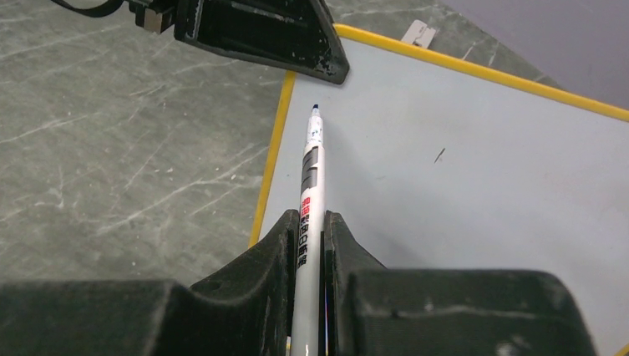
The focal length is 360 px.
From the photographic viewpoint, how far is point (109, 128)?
1.323ft

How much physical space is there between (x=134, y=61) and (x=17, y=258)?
0.243 meters

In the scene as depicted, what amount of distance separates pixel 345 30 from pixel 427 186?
11.3 cm

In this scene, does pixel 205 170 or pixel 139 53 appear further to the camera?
pixel 139 53

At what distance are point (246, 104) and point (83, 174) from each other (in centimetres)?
19.0

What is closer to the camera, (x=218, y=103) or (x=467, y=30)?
(x=218, y=103)

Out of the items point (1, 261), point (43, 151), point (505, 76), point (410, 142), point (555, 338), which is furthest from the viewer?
point (43, 151)

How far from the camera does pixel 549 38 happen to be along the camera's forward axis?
536 millimetres

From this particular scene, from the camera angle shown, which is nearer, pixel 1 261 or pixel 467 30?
pixel 1 261

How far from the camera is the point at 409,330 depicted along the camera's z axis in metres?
0.032

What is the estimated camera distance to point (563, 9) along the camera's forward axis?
49.7 centimetres

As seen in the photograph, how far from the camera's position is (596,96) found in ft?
1.815

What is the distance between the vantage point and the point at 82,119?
0.401m

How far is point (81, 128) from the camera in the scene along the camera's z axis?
39.8 centimetres

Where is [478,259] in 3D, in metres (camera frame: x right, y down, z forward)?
(0.124, 0.062, 0.269)

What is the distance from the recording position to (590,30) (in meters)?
0.493

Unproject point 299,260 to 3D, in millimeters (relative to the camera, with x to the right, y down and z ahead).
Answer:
(-5, 28, 123)

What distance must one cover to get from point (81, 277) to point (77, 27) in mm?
299

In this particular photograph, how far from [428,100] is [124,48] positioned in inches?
15.57

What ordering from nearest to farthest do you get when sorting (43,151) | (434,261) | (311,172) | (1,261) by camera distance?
(311,172) < (434,261) < (1,261) < (43,151)

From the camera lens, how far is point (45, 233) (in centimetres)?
35.3

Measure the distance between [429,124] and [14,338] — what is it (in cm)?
21.1

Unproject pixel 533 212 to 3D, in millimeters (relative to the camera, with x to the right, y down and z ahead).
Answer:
(152, 24, 244)
